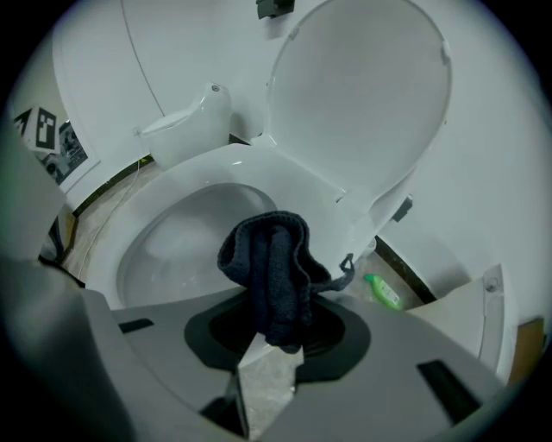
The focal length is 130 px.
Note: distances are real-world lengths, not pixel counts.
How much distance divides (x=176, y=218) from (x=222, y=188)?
12.2 centimetres

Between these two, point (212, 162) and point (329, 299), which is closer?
point (329, 299)

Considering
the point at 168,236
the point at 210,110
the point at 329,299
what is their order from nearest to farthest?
the point at 329,299
the point at 168,236
the point at 210,110

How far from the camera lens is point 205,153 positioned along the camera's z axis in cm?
25.1

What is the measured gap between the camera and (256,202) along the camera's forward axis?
26.5 centimetres

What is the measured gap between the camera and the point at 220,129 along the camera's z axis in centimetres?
74.0

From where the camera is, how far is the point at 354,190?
20.5 cm

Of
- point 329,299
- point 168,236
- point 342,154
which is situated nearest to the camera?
point 329,299

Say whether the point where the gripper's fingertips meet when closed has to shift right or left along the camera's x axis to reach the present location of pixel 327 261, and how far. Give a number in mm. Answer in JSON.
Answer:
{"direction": "right", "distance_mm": 65}

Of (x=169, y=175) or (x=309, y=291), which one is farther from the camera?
(x=169, y=175)

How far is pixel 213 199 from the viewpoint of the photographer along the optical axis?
0.866ft

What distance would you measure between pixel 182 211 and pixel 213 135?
78.8 cm

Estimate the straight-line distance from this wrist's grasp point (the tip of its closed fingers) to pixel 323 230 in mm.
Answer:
105

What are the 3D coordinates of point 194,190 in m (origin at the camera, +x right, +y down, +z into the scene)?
(-0.172, -0.064, 0.238)

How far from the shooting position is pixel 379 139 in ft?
0.484

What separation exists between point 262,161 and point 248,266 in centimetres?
24.4

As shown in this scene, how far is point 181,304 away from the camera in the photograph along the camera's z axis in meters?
0.056

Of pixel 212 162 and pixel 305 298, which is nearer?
pixel 305 298

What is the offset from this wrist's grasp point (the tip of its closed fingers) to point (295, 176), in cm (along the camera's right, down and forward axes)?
(4.0, -13.9, 13.3)

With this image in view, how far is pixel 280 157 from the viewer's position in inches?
10.37

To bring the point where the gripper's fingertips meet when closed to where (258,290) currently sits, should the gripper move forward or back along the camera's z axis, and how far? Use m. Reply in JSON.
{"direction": "back", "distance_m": 0.022}

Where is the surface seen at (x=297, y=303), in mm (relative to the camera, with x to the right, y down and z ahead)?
(13, 54, 77)

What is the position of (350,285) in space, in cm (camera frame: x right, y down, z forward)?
(32.6, 28.6, 50.7)

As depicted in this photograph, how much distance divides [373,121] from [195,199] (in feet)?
1.163

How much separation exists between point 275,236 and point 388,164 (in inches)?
8.03

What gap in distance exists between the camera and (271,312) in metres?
0.075

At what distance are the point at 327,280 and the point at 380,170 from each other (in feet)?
0.643
